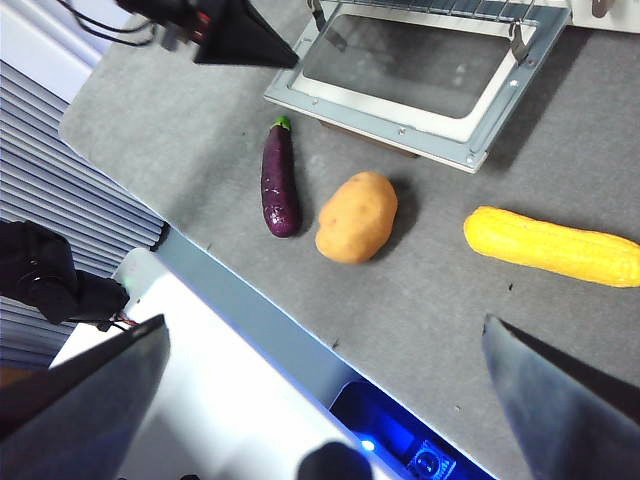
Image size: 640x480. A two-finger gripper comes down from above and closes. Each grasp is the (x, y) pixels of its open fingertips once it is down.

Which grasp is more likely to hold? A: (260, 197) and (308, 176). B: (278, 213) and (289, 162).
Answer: A

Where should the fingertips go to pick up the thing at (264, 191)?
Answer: [[258, 176], [312, 174]]

